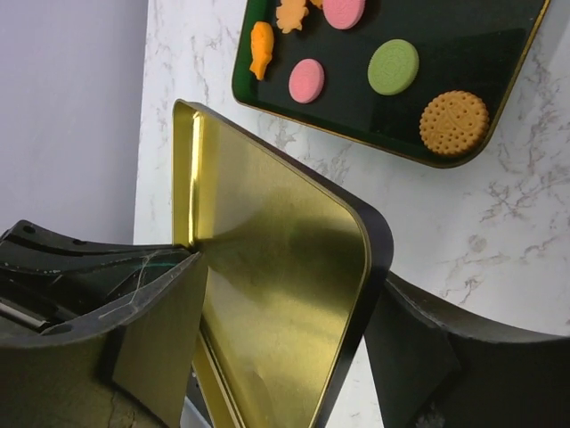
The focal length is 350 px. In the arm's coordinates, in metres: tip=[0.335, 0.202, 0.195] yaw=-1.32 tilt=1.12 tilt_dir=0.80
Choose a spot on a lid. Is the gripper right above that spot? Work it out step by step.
Lid: pixel (297, 251)
Spot straight below the gripper: (286, 262)
Error right in the image ≈ 0.009 m
Error up in the image ≈ 0.005 m
Image right, in the arm's axes = (cos(yaw), sin(yaw)) = (cos(-1.32), sin(-1.32)) = (0.248, -0.969)
Image up, in the arm's axes = (-sin(yaw), cos(yaw)) = (0.969, 0.248)
Move = error right * image right + error up * image up = 0.009 * (0.248, -0.969) + 0.005 * (0.969, 0.248) = (0.007, -0.007) m
Goal = tip + move = (0.335, 0.202) + (0.007, -0.007) = (0.342, 0.195) m
Length of the move = sqrt(0.007^2 + (-0.007)^2) = 0.010 m
Lined up (within 0.02 m)? 0.010 < 0.02, so yes
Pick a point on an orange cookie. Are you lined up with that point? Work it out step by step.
Orange cookie: pixel (454, 124)
Spot straight below the gripper: (286, 262)
Error right in the image ≈ 0.012 m
Error up in the image ≈ 0.087 m
Image right, in the arm's axes = (cos(yaw), sin(yaw)) = (cos(-1.32), sin(-1.32)) = (0.248, -0.969)
Image up, in the arm's axes = (-sin(yaw), cos(yaw)) = (0.969, 0.248)
Move = error right * image right + error up * image up = 0.012 * (0.248, -0.969) + 0.087 * (0.969, 0.248) = (0.087, 0.010) m
Goal = tip + move = (0.335, 0.202) + (0.087, 0.010) = (0.422, 0.212) m
Length of the move = sqrt(0.087^2 + 0.010^2) = 0.088 m
Lined up (within 0.02 m)? 0.088 >= 0.02, so no
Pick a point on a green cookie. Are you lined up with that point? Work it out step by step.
Green cookie: pixel (394, 62)
Spot straight below the gripper: (286, 262)
Error right in the image ≈ -0.034 m (measured parallel to the ground, though from here the point appears right of the landing spot)
Error up in the image ≈ 0.148 m
Image right, in the arm's axes = (cos(yaw), sin(yaw)) = (cos(-1.32), sin(-1.32)) = (0.248, -0.969)
Image up, in the arm's axes = (-sin(yaw), cos(yaw)) = (0.969, 0.248)
Move = error right * image right + error up * image up = -0.034 * (0.248, -0.969) + 0.148 * (0.969, 0.248) = (0.135, 0.070) m
Goal = tip + move = (0.335, 0.202) + (0.135, 0.070) = (0.470, 0.272) m
Length of the move = sqrt(0.135^2 + 0.070^2) = 0.152 m
Lined up (within 0.02 m)? 0.152 >= 0.02, so no
